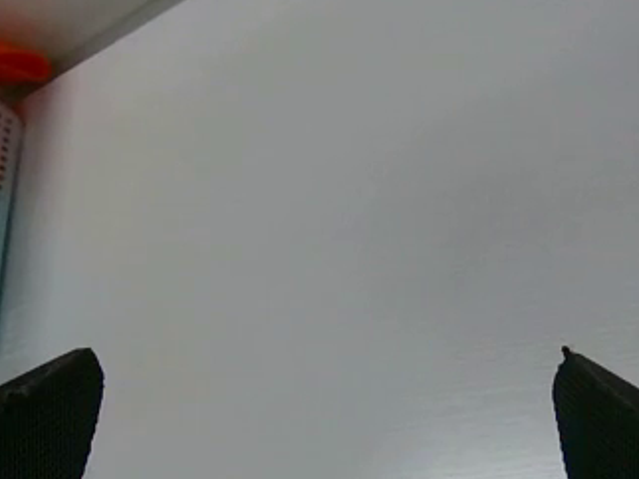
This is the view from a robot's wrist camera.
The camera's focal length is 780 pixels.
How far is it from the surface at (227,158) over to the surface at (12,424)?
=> Around 48.2 centimeters
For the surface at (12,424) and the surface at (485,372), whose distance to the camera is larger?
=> The surface at (485,372)
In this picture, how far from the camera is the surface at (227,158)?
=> Around 58.8 centimeters
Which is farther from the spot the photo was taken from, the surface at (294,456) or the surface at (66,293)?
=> The surface at (66,293)
